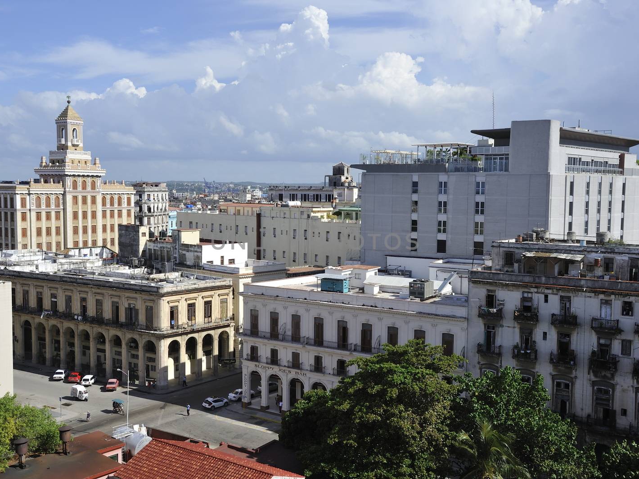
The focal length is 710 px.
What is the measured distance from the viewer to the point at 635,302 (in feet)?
166

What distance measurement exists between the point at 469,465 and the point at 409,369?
276 inches

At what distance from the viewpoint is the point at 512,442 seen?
4226cm

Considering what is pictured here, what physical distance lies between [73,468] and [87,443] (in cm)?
547

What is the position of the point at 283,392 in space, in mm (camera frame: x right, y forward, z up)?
(-3440, 68283, -14715)

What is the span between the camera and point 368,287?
6629 centimetres

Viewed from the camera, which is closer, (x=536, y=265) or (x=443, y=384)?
(x=443, y=384)

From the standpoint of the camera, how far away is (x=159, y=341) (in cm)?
7884

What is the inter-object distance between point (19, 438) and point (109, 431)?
23078 mm

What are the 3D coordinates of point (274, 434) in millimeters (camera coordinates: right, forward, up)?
(-4090, 64215, -17624)

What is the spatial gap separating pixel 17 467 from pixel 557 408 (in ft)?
123

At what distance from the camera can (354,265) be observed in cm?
7854

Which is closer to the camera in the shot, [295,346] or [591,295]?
[591,295]

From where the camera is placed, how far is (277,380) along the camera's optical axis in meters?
73.7

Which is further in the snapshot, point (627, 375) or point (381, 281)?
point (381, 281)

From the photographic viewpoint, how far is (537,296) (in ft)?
178

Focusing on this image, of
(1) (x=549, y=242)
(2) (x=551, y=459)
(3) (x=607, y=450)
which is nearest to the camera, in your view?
(2) (x=551, y=459)

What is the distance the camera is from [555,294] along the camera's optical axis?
176 ft

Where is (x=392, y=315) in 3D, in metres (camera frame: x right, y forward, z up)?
(6.29, 61.21, -6.51)

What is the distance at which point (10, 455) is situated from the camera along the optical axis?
4199cm

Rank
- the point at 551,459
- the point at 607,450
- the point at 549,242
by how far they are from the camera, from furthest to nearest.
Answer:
the point at 549,242 > the point at 607,450 > the point at 551,459

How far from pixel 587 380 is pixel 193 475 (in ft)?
98.0

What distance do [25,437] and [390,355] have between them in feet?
79.5
